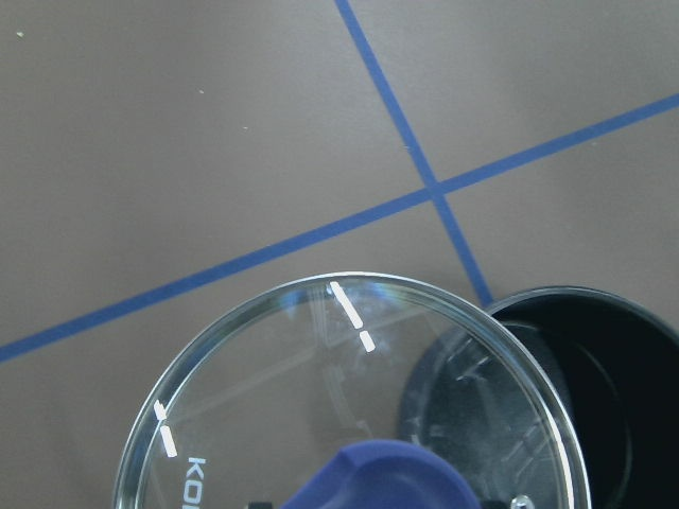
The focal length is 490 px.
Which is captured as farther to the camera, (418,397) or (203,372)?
(418,397)

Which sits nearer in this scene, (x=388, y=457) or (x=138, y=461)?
(x=388, y=457)

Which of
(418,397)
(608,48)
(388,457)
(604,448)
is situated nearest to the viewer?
(388,457)

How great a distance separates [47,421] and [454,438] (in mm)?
258

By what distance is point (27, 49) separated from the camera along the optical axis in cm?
37.1

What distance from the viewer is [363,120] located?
373 millimetres

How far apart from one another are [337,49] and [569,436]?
12.29 inches

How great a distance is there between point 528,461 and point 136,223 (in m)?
0.28

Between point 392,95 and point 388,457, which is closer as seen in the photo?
point 388,457

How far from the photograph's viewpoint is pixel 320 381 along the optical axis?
24.2 centimetres

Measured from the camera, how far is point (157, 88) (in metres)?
0.37

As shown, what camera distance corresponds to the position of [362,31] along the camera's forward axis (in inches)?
15.34

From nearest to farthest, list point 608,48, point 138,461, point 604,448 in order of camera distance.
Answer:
point 138,461 → point 604,448 → point 608,48

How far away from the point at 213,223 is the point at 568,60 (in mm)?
307

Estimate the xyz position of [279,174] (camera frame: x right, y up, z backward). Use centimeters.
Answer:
(-4.4, 6.0, -36.1)

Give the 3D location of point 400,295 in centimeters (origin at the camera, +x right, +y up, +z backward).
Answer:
(2.8, -1.8, -22.9)

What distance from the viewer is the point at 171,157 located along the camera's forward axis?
35.9 centimetres

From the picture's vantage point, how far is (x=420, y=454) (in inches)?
7.20

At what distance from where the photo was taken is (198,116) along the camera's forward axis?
0.37 metres

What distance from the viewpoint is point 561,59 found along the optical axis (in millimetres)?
394

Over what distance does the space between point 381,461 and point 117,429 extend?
0.701 ft

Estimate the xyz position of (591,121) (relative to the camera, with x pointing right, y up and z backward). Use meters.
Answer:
(0.197, 0.106, -0.384)

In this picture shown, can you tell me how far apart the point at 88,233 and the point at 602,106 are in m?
0.40
